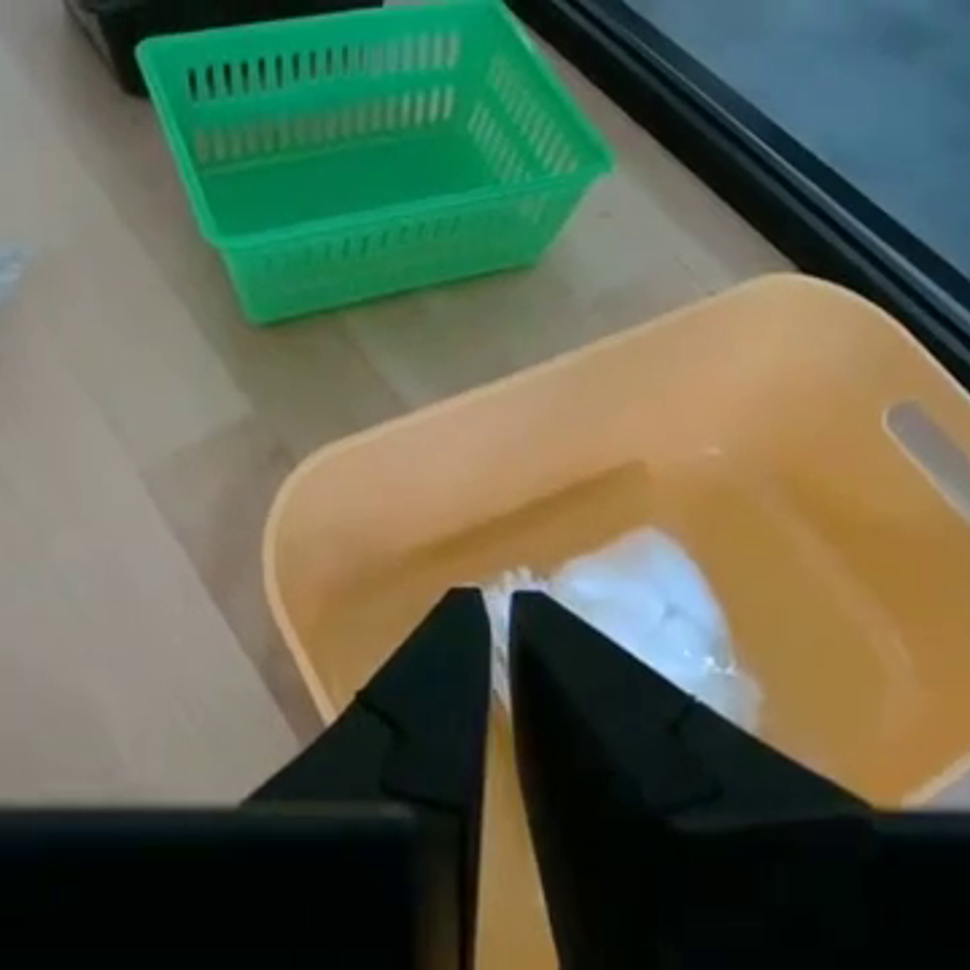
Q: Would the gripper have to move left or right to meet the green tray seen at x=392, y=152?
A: Confirmed: left.
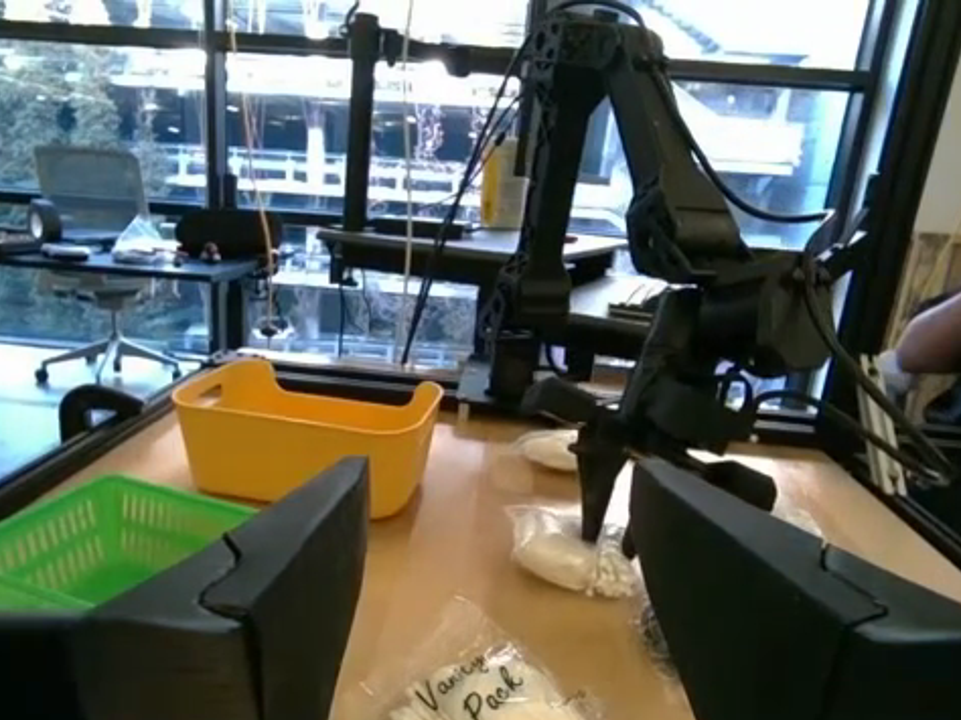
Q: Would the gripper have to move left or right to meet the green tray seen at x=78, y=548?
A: Confirmed: left.
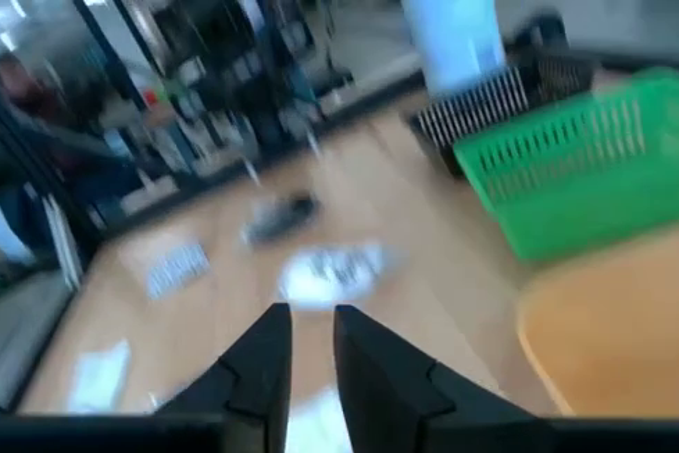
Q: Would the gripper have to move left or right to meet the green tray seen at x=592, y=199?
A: Confirmed: right.
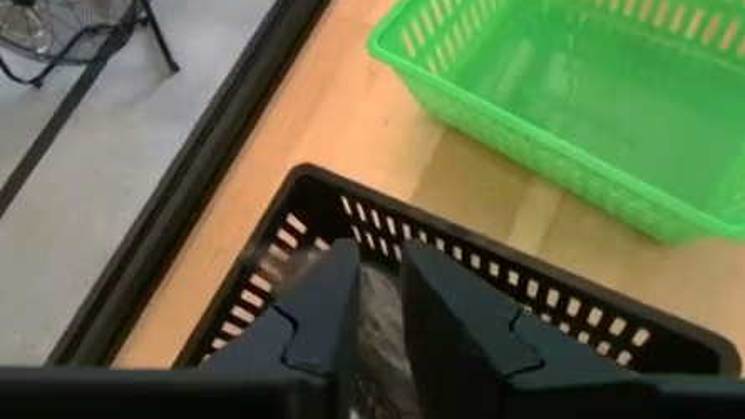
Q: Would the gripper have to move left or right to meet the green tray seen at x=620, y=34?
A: Confirmed: right.
